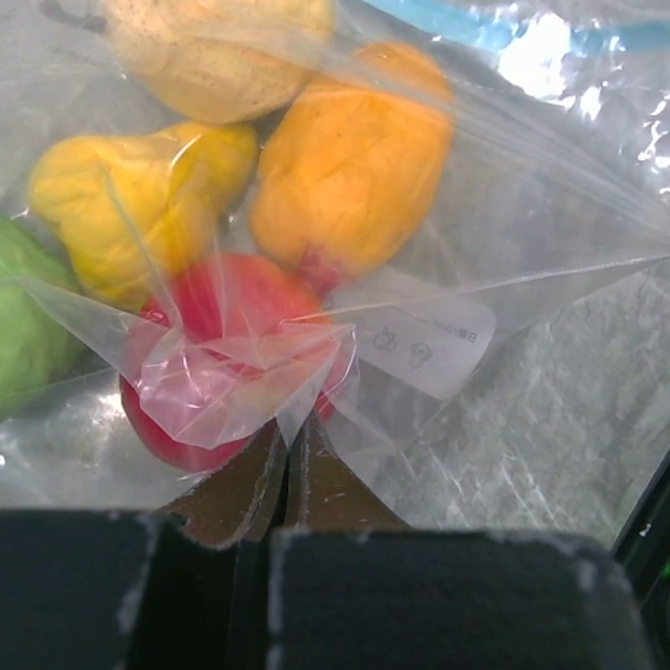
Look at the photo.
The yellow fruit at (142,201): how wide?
roughly 6.8 centimetres
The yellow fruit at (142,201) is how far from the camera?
roughly 18.5 centimetres
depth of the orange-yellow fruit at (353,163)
roughly 19.3 centimetres
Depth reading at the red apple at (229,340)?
roughly 17.6 centimetres
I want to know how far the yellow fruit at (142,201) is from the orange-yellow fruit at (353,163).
roughly 7.1 centimetres
